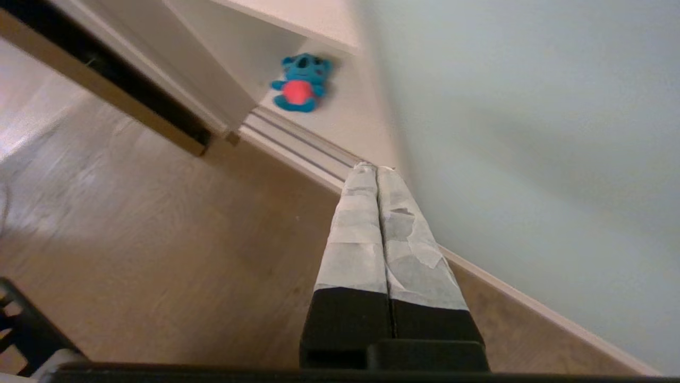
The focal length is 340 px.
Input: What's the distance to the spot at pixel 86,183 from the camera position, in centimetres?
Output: approximately 120 cm
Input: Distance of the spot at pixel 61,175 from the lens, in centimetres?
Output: approximately 125 cm
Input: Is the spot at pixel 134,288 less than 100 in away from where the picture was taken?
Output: yes
